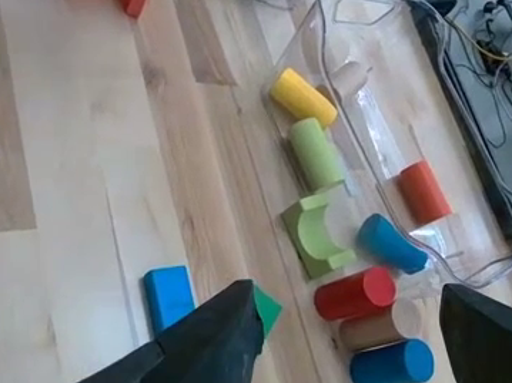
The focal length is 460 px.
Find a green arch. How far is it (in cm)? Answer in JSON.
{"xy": [317, 234], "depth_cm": 37.5}
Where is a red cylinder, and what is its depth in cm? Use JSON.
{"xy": [354, 294], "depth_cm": 33.2}
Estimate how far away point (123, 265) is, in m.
0.290
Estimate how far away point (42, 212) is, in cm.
27.3
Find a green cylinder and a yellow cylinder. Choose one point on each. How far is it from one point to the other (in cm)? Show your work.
Green cylinder: pixel (314, 151), depth ≈ 38.8 cm
Yellow cylinder: pixel (301, 94), depth ≈ 40.1 cm
Gap across the image ≈ 5.3 cm
Depth gap = 40.1 − 38.8 = 1.3 cm
Straight-line distance = √(gap across the image² + depth gap²) = √(5.3² + 1.3²) = 5.5 cm
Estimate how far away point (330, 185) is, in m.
0.389
